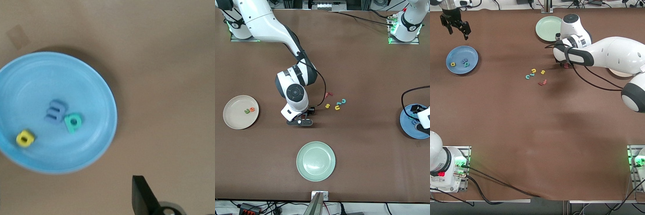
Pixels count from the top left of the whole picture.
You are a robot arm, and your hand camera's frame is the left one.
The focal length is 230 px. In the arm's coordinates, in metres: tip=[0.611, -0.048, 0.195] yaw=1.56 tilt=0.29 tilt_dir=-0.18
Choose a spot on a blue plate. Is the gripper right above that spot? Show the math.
Blue plate: at (38, 78)
Going straight down, the gripper lands at: (79, 91)
Error right in the picture ≈ -0.060 m
Error up in the picture ≈ 0.021 m
Picture right, in the arm's axes = (cos(yaw), sin(yaw)) = (cos(1.56), sin(1.56)) = (0.011, 1.000)
Picture up, in the arm's axes = (-sin(yaw), cos(yaw)) = (-1.000, 0.011)
Move = error right · picture right + error up · picture up = -0.060 · (0.011, 1.000) + 0.021 · (-1.000, 0.011) = (-0.022, -0.060) m
Target = tip + move = (0.611, -0.048) + (-0.022, -0.060) = (0.589, -0.108) m
Distance to move = √((-0.022)² + (-0.060)²) = 0.064 m
Lined up (within 0.02 m)? 0.064 ≥ 0.02, so no
